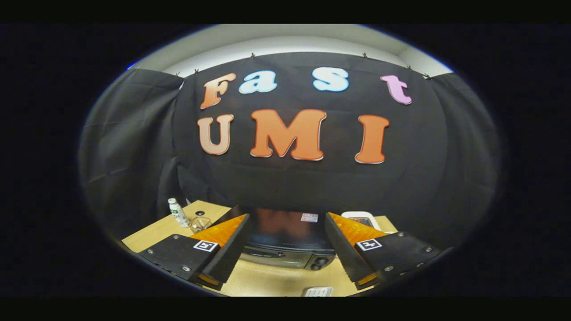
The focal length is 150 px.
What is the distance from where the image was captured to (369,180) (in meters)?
0.687

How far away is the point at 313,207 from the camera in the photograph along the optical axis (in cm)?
78.0

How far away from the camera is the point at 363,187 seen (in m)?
0.702

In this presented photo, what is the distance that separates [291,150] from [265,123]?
210 mm

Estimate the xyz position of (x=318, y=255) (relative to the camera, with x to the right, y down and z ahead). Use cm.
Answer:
(7.8, 28.3, 32.9)

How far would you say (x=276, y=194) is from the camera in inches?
31.65

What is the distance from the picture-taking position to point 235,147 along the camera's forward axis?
782 millimetres

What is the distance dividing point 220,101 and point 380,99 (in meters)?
0.909

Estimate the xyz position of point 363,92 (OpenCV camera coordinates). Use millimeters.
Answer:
(376, -434, 588)

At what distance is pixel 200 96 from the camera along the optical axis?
75.0 cm

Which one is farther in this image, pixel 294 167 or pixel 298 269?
pixel 294 167

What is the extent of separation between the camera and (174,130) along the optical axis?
33.83 inches

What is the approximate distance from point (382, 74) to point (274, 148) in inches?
31.55

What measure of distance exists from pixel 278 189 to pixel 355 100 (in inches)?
26.63

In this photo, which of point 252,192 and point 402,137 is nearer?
point 402,137

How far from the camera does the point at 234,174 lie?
0.829 m

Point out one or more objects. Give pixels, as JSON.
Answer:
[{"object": "toaster oven", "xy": [285, 249]}, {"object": "small white bottle", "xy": [178, 212]}, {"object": "small clear glass container", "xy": [200, 224]}, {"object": "table", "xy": [147, 234]}, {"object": "small pale sticker", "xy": [309, 217]}]

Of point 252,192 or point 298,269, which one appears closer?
point 298,269
